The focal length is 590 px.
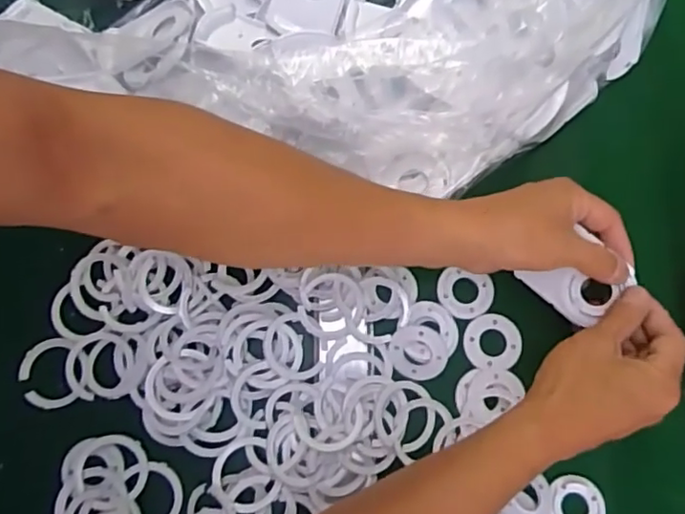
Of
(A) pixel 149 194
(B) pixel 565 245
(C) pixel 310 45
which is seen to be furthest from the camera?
(C) pixel 310 45

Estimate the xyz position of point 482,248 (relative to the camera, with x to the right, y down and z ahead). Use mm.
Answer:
(92, -5, 384)

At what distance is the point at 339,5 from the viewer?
0.47m

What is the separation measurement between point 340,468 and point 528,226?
0.719 feet

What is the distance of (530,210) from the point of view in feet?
1.28

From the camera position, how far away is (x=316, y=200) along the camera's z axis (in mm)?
356

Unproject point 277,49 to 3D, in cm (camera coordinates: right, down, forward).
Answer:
(-5.0, -15.9, 44.8)

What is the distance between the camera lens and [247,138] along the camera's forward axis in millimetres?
346

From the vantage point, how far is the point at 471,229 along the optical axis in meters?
0.38

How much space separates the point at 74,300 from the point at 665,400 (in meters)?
0.42

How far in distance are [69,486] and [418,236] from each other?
0.31 meters

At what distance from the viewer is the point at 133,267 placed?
1.513 ft

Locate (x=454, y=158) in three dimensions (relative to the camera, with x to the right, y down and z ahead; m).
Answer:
(0.085, -0.075, 0.445)

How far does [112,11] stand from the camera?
0.53m

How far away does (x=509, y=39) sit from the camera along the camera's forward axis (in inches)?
17.21

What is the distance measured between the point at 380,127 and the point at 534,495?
30.0 centimetres

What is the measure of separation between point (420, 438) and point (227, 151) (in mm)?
253

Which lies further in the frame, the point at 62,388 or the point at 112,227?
the point at 62,388

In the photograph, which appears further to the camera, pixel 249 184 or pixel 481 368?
pixel 481 368

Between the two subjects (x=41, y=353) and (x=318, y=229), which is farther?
(x=41, y=353)

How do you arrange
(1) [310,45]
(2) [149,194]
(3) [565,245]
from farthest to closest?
(1) [310,45]
(3) [565,245]
(2) [149,194]

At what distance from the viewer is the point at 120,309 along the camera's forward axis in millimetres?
460

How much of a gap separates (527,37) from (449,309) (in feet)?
0.70
